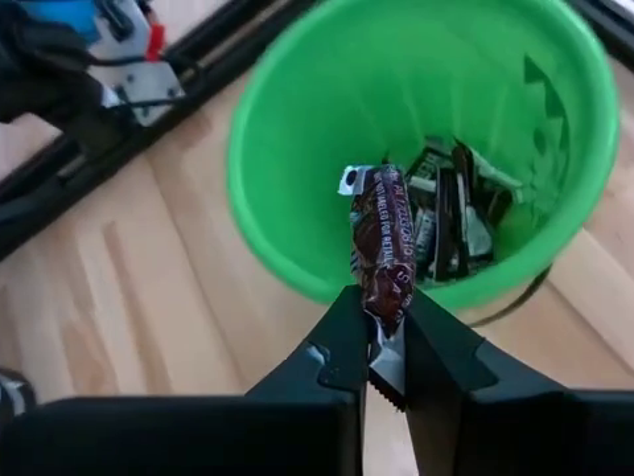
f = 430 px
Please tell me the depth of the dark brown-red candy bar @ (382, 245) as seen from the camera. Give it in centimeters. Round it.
10 centimeters
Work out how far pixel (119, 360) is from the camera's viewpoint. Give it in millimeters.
365 millimeters
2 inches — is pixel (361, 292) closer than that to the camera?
No
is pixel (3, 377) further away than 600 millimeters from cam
No
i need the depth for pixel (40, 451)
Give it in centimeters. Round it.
4 centimeters
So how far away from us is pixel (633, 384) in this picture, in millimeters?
227 millimeters
